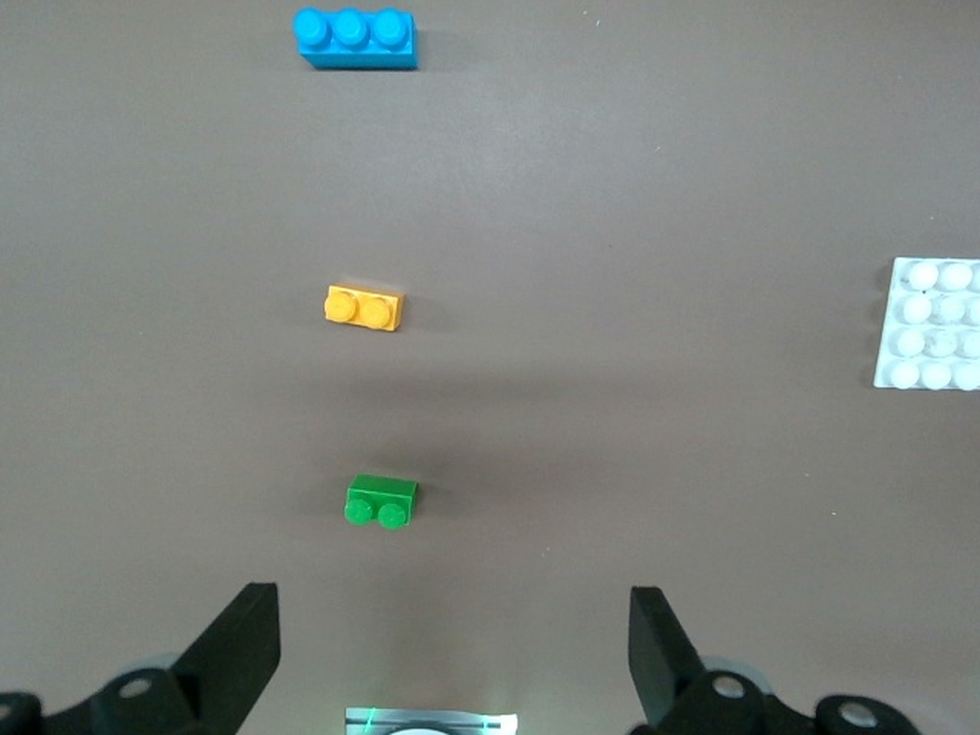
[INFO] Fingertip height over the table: 17 in.
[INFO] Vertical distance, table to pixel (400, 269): 0 in.
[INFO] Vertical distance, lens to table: 23 in.
